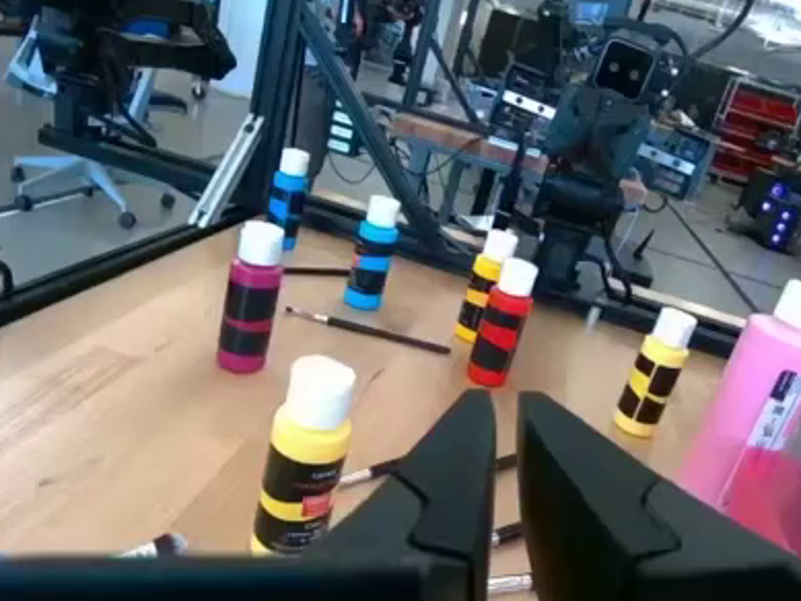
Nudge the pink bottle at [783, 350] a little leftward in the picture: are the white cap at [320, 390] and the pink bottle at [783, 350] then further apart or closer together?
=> Closer together.
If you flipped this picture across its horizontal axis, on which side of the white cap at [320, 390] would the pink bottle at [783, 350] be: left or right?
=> Right.
